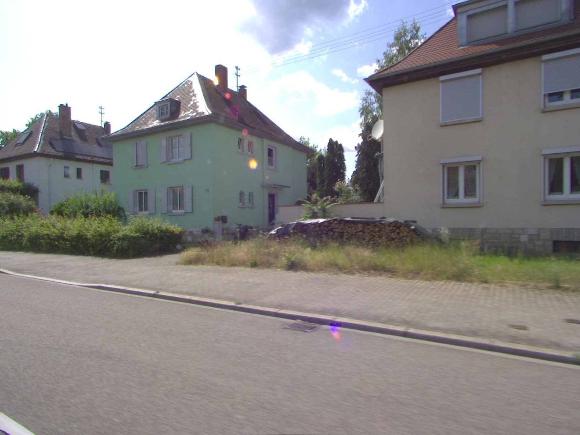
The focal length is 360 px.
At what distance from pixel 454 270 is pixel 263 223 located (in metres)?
16.4

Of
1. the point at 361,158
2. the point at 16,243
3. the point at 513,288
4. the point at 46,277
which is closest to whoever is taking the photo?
the point at 513,288

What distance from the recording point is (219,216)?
20.1m

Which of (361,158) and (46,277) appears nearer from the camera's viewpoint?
(46,277)

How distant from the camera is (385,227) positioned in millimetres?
11865

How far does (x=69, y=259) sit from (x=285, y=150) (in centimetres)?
1611

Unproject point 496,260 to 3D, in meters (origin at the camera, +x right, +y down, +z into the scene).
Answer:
(6.03, 1.21, 10.38)

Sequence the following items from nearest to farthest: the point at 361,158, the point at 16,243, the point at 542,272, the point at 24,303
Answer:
the point at 24,303
the point at 542,272
the point at 16,243
the point at 361,158

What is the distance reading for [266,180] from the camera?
2404cm

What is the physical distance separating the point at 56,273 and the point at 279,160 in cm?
1681

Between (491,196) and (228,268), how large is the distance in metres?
9.65

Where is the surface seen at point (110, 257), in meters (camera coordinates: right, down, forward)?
(-7.52, 1.62, 14.81)

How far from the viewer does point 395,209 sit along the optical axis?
14697 mm

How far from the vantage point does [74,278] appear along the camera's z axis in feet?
33.1

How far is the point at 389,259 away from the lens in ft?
31.9

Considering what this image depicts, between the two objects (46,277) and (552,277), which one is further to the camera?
(46,277)

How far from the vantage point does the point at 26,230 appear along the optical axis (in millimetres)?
19097

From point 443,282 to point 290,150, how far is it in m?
19.9

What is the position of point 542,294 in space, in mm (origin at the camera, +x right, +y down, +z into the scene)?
(4987, 1471, 7034)

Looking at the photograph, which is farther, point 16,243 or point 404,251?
point 16,243

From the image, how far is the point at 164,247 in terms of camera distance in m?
16.6

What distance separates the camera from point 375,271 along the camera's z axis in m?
9.55

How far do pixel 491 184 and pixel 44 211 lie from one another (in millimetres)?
32219
